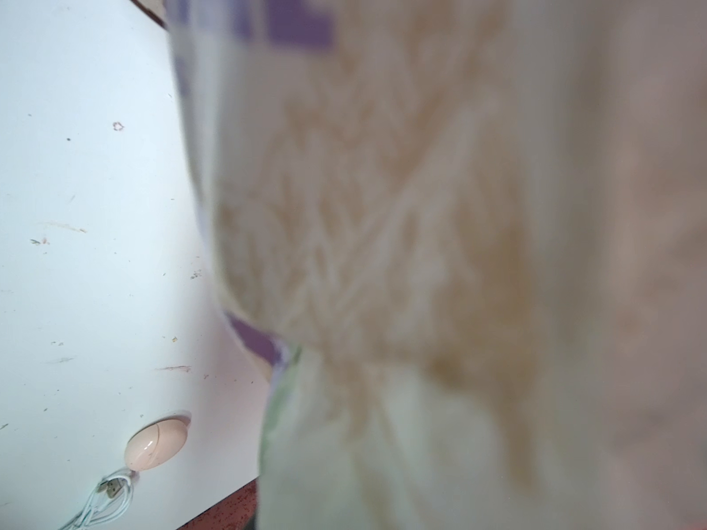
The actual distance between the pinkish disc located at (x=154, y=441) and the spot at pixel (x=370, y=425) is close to 12.6 in.
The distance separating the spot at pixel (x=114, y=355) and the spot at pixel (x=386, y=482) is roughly 9.9 in.
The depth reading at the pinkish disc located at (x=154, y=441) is 11.6 in.
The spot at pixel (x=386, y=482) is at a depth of 2.6 in.
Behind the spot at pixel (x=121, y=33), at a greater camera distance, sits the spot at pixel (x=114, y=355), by 3.7 in.
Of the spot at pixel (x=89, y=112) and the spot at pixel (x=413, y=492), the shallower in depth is the spot at pixel (x=413, y=492).
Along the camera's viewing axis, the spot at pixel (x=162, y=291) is 9.0 in out.
